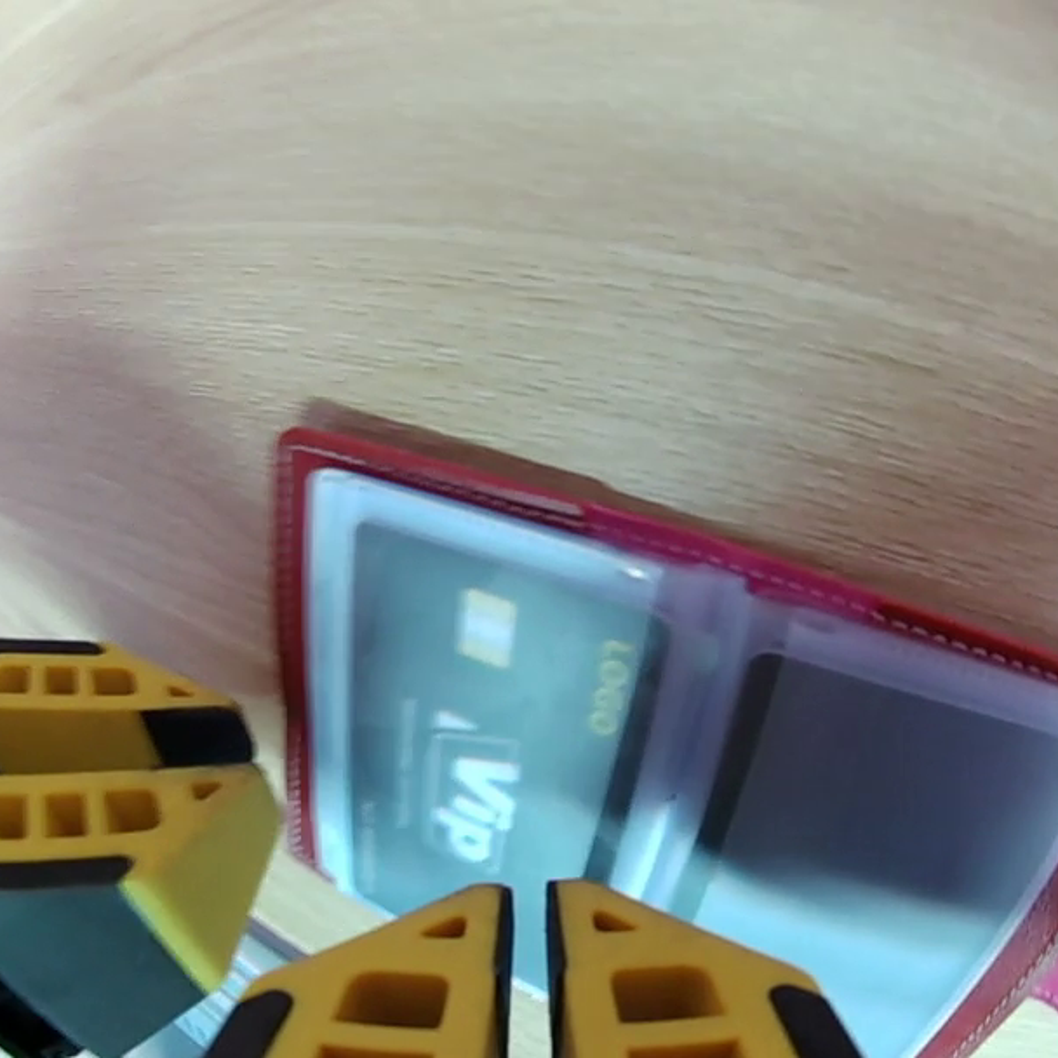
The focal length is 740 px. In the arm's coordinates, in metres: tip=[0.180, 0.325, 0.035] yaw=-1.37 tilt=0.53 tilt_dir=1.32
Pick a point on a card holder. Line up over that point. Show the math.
Card holder: at (890, 796)
Where the gripper would land: (609, 816)
Offset right in the picture ≈ 0.042 m
Offset up in the picture ≈ 0.013 m
Picture right, in the arm's axes = (cos(yaw), sin(yaw)) = (cos(-1.37), sin(-1.37)) = (0.199, -0.980)
Picture up, in the arm's axes = (-sin(yaw), cos(yaw)) = (0.980, 0.199)
Move = offset right · picture right + offset up · picture up = 0.042 · (0.199, -0.980) + 0.013 · (0.980, 0.199) = (0.021, -0.039) m
New position = tip + move = (0.180, 0.325) + (0.021, -0.039) = (0.201, 0.286) m
Length of the move = √(0.021² + (-0.039)²) = 0.044 m
Lined up before moving (within 0.02 m)? 0.044 ≥ 0.02, so no
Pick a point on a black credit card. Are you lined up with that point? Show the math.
Black credit card: at (503, 684)
Where the gripper would land: (609, 816)
Offset right in the picture ≈ -0.020 m
Offset up in the picture ≈ 0.019 m
Picture right, in the arm's axes = (cos(yaw), sin(yaw)) = (cos(-1.37), sin(-1.37)) = (0.199, -0.980)
Picture up, in the arm's axes = (-sin(yaw), cos(yaw)) = (0.980, 0.199)
Move = offset right · picture right + offset up · picture up = -0.020 · (0.199, -0.980) + 0.019 · (0.980, 0.199) = (0.015, 0.023) m
New position = tip + move = (0.180, 0.325) + (0.015, 0.023) = (0.195, 0.348) m
Length of the move = √(0.015² + 0.023²) = 0.027 m
Lined up (within 0.02 m)? 0.027 ≥ 0.02, so no
